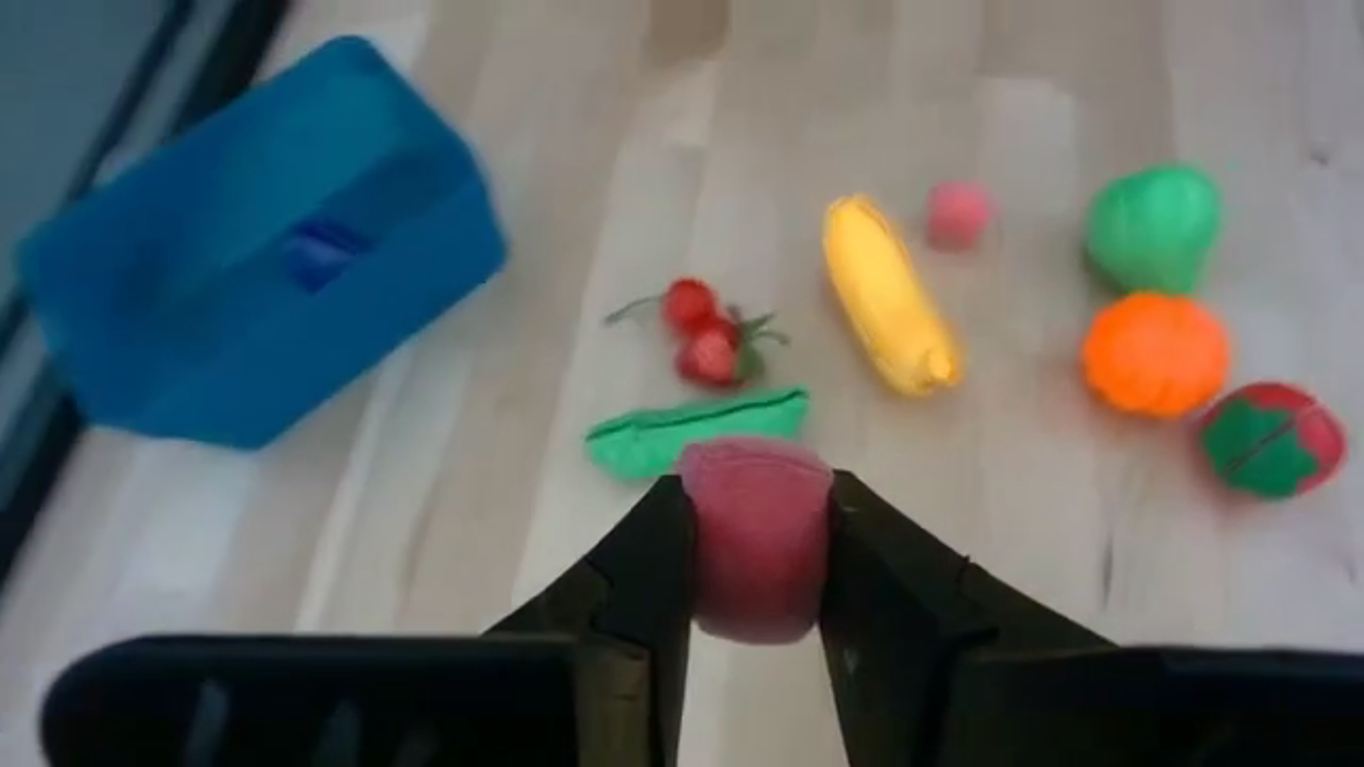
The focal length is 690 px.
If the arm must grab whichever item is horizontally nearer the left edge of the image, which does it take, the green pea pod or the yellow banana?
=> the green pea pod
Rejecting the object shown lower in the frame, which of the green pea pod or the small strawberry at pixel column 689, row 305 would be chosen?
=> the small strawberry
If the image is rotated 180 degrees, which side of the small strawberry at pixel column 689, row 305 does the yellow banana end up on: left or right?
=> left
